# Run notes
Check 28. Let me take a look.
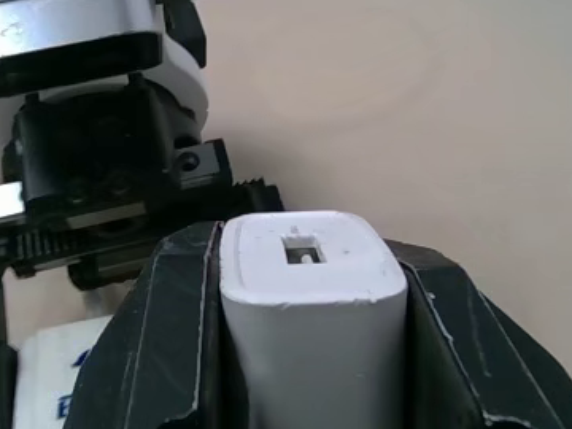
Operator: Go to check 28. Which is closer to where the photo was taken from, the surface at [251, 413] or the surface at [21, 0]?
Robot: the surface at [251, 413]
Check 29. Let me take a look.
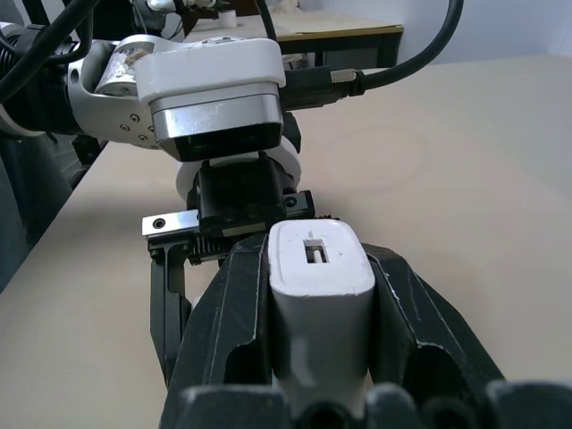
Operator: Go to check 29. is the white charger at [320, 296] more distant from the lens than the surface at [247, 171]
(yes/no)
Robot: no
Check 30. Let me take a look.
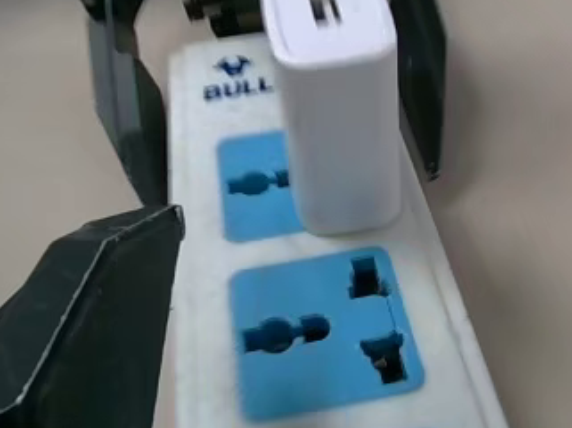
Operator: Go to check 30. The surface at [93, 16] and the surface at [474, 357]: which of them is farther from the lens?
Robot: the surface at [93, 16]
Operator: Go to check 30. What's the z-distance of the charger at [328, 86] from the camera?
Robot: 13.3 cm
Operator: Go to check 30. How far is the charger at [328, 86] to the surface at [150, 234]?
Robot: 5.5 cm
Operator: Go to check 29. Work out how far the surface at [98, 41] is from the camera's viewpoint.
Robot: 21.3 cm
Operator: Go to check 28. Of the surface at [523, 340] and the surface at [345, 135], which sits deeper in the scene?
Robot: the surface at [345, 135]
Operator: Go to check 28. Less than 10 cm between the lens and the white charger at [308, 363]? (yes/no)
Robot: yes
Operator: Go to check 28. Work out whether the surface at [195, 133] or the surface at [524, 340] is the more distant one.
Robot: the surface at [195, 133]
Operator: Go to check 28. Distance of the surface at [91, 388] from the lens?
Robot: 6.0 cm
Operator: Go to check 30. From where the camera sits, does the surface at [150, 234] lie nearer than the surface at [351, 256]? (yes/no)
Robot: yes
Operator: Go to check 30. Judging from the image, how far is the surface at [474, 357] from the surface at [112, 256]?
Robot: 8.2 cm
